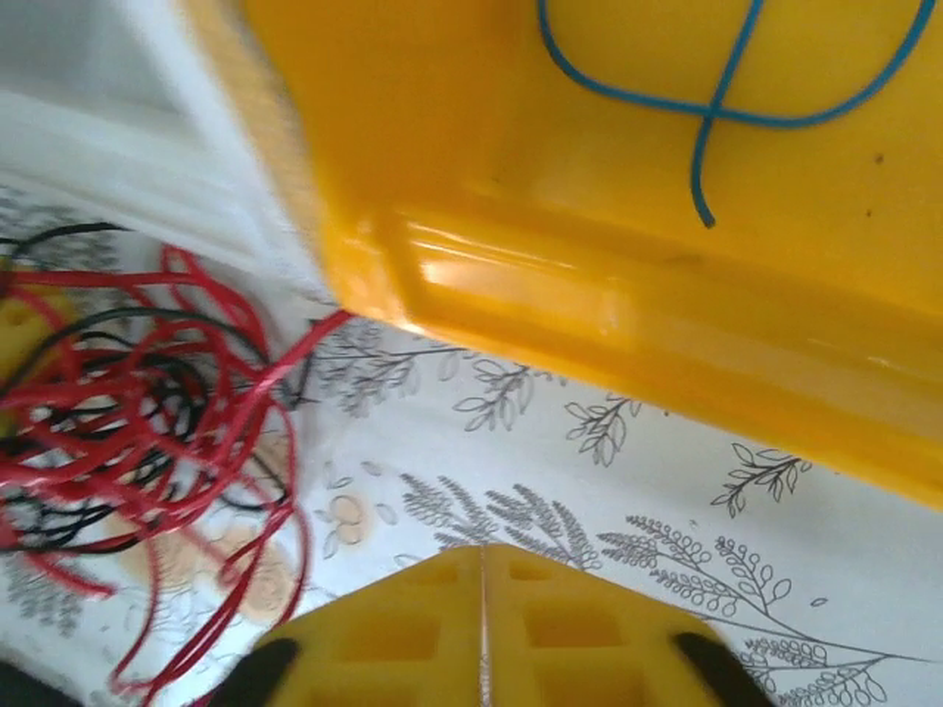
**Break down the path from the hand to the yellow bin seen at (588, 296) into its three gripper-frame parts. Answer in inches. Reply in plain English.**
In the tool frame, the yellow bin seen at (588, 296) is offset from the fingertips by 0.5 inches right, 1.8 inches up and 0.1 inches forward.

